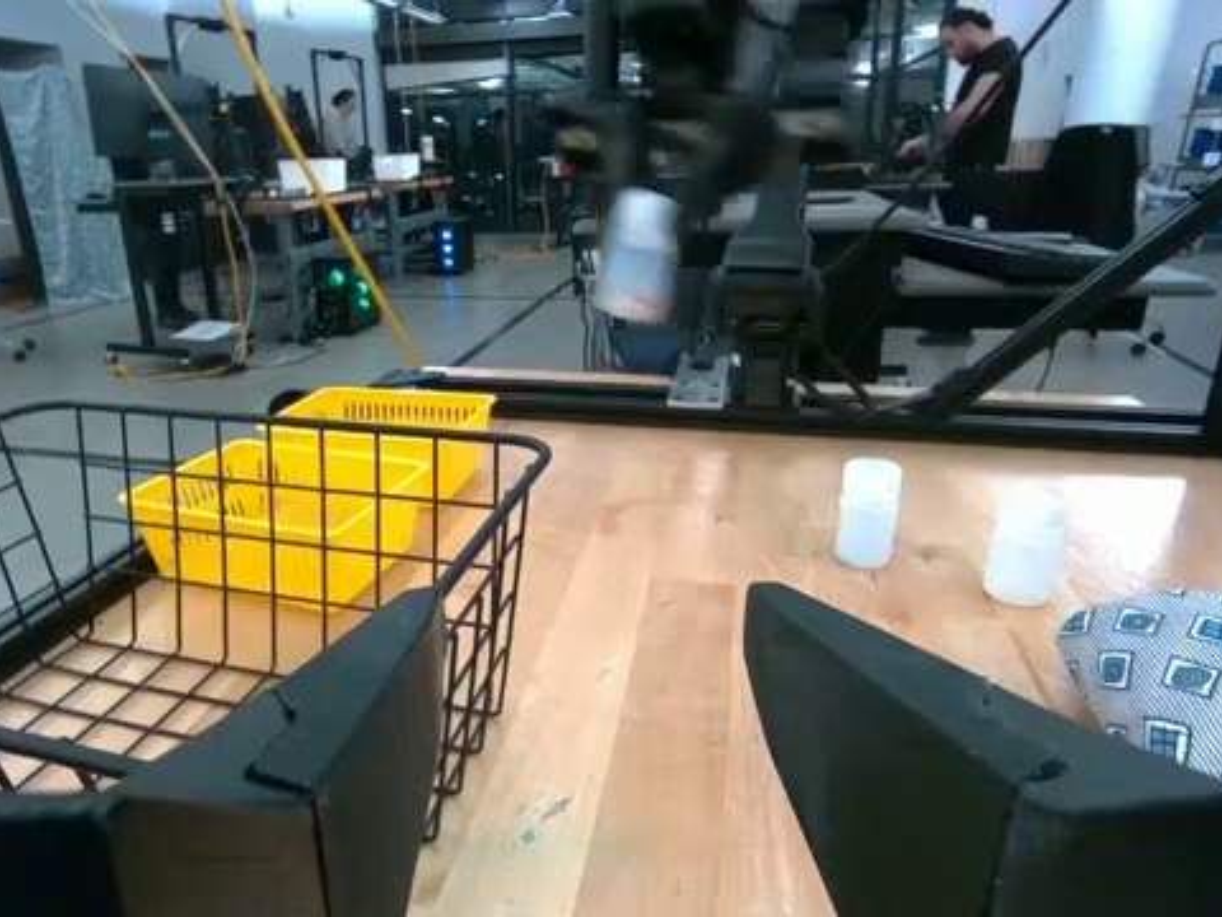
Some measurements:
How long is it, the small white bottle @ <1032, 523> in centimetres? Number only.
6.9
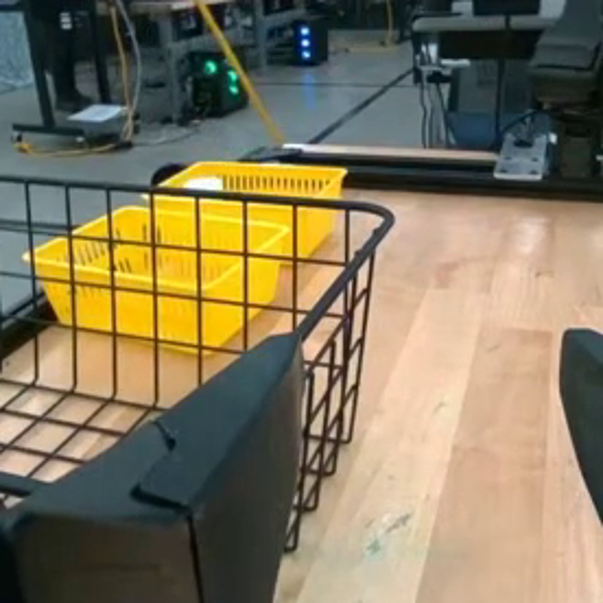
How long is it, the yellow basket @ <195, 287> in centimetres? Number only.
17.5
